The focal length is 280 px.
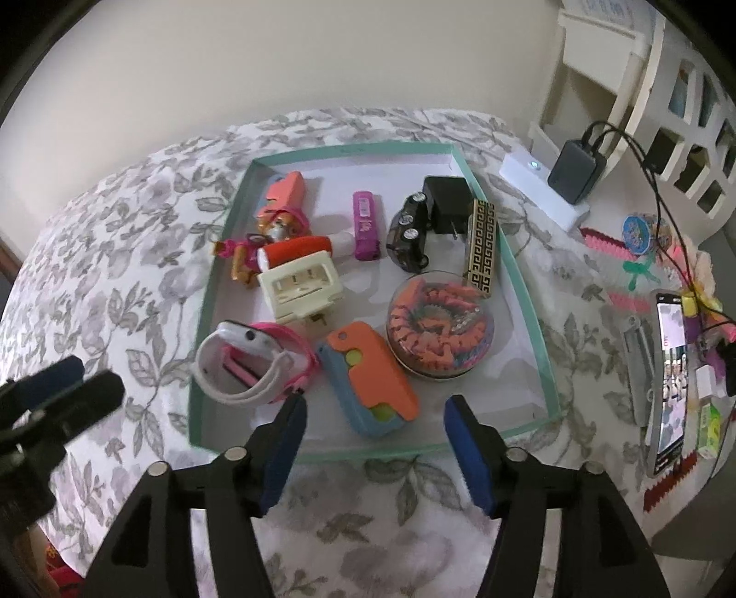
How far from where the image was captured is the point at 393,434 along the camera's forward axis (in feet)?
0.56

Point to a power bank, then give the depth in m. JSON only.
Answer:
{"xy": [574, 172], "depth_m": 0.204}

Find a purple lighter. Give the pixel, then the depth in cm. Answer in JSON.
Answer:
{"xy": [365, 226], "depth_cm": 22.9}

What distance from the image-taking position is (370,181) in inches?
10.77

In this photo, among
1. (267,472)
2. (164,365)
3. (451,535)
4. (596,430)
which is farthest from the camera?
(164,365)

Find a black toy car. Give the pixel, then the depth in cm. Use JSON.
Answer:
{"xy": [409, 234], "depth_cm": 19.6}

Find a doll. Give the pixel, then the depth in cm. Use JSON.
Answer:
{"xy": [254, 244], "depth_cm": 19.4}

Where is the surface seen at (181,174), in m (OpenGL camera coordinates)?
(-0.283, 0.221, -0.303)

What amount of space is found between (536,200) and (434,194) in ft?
0.48

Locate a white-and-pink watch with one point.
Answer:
(248, 363)

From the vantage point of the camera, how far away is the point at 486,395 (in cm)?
17.9

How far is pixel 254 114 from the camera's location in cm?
38.1

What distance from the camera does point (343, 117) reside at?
1.174 ft

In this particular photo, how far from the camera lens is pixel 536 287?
21.9 centimetres

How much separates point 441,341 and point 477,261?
0.08 m

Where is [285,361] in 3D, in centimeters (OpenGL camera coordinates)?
(-5.0, -2.2, -15.7)

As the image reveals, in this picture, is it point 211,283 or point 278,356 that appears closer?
point 278,356

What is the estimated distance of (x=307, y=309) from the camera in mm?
180

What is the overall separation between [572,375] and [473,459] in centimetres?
16.7

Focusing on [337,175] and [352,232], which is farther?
[337,175]

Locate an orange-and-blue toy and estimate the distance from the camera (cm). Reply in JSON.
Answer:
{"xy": [368, 376], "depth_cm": 16.5}

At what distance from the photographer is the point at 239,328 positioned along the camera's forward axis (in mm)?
149

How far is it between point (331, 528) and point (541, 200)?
1.208 ft
